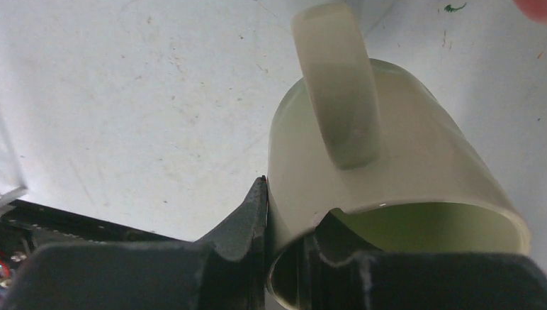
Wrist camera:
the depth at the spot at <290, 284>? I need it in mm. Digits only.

114

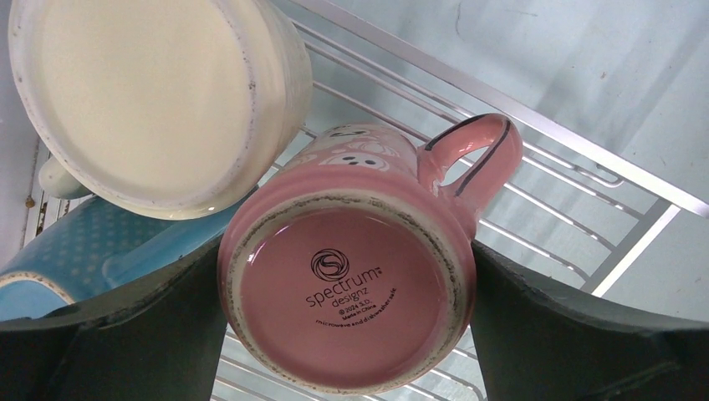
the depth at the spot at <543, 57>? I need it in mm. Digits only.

231

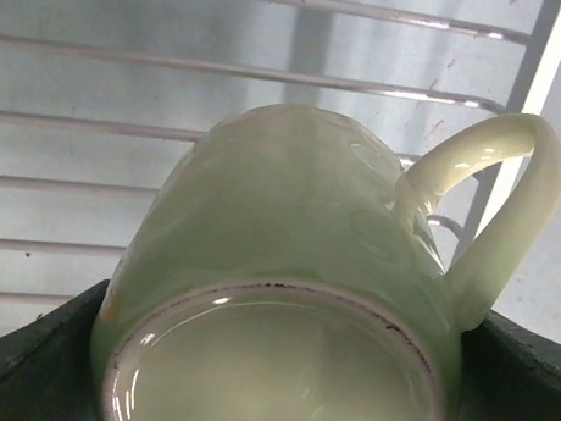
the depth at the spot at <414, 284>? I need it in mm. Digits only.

97

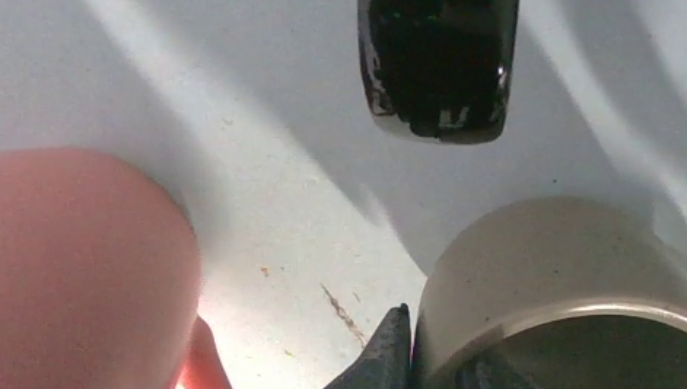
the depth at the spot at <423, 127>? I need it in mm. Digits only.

74

